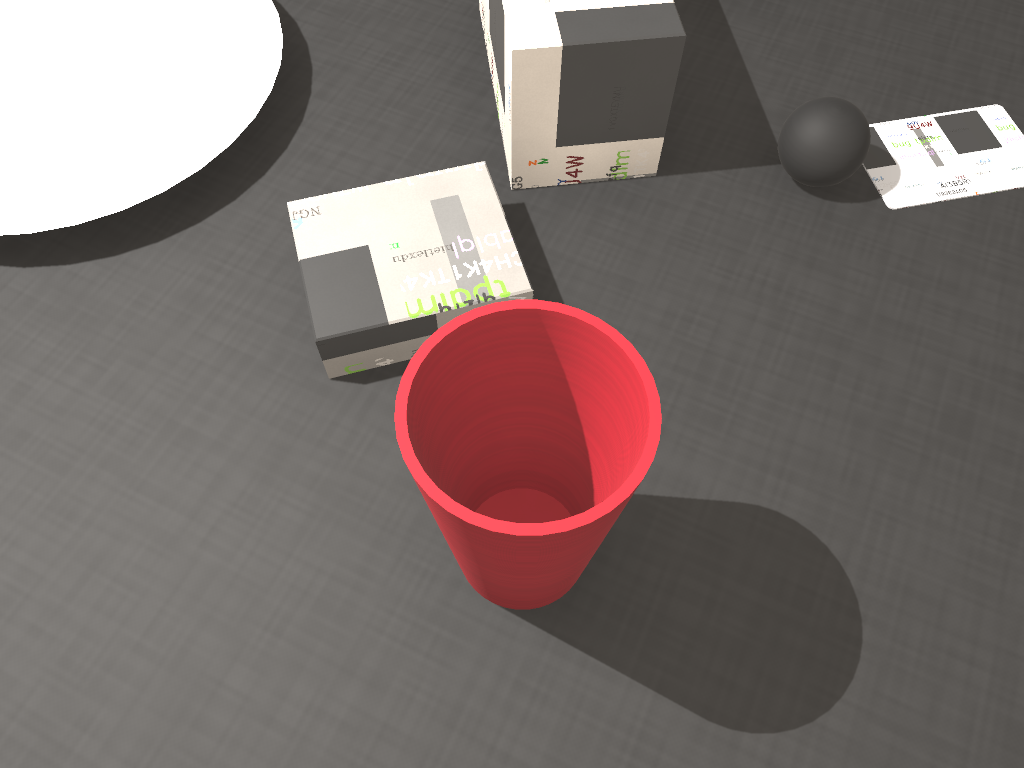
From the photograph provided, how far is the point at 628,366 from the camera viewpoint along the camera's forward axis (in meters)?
0.217

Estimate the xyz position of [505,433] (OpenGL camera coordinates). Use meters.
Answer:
(-0.002, -0.017, -0.273)

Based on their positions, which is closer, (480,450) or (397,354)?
(480,450)

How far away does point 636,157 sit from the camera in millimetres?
377

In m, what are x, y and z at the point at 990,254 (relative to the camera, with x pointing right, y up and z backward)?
(0.215, 0.058, -0.368)

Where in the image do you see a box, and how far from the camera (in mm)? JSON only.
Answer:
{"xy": [402, 263], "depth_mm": 327}

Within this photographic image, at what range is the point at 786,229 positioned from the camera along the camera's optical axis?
0.374 m

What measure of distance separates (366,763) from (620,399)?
0.475 feet

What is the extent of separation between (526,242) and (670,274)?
66 mm

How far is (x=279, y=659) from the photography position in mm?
279

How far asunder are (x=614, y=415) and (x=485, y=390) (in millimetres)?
41

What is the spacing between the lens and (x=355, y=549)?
0.978 ft

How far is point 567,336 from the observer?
22.9 cm

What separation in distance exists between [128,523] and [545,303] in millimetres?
186

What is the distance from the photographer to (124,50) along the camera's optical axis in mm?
428

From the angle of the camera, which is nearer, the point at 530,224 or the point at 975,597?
the point at 975,597

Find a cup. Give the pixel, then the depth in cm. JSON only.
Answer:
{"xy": [526, 441], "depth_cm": 27.9}

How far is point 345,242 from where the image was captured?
332 mm
